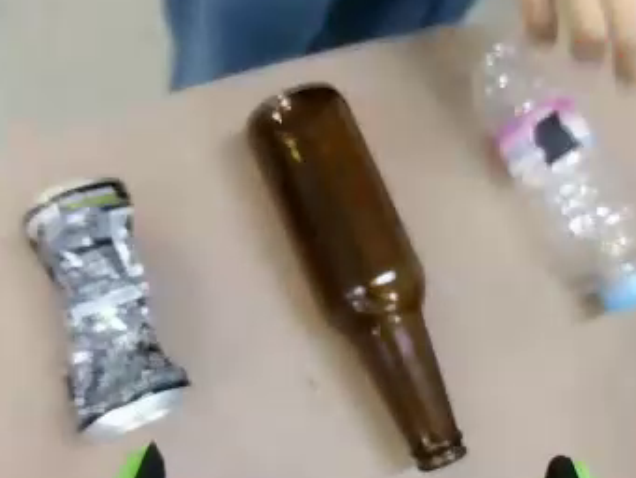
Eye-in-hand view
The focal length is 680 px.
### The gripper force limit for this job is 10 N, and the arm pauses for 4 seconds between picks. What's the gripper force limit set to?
10 N

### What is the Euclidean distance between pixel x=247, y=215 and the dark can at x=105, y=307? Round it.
about 0.10 metres

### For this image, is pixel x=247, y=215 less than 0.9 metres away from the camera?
yes

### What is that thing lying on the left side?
It is a crushed silver and black can.

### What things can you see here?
Crushed can, brown glass bottle, clear plastic bottle, person's fingers, blue clothing, green-and-black gripper tips

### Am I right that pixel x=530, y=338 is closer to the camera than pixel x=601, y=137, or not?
yes

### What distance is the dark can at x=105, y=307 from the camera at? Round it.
about 0.28 metres

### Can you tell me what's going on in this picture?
A crushed can, a brown glass bottle and a clear plastic bottle lie on a pale surface, with part of a person visible at the top edge.

